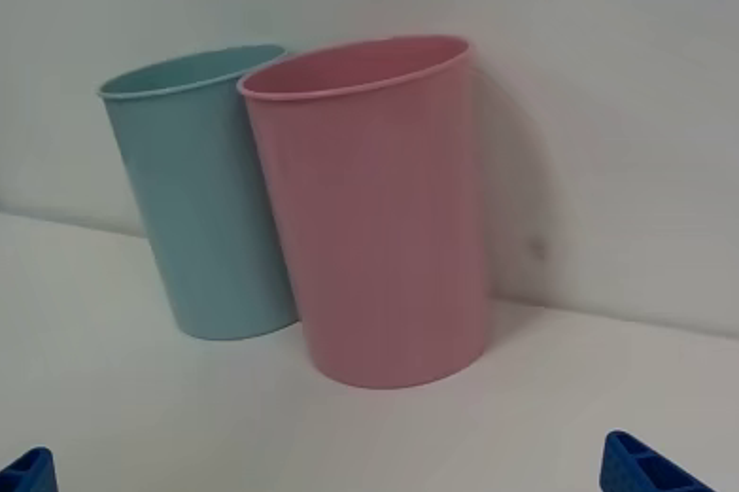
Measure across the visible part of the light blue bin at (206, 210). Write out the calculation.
Real size ≈ 26.7 cm
Opposite edges: (188, 55), (239, 340)
Apparent size = sqrt((239 - 188)^2 + (340 - 55)^2) = 290 px
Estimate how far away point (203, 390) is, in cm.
58.5
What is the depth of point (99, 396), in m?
0.601
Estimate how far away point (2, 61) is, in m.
0.937
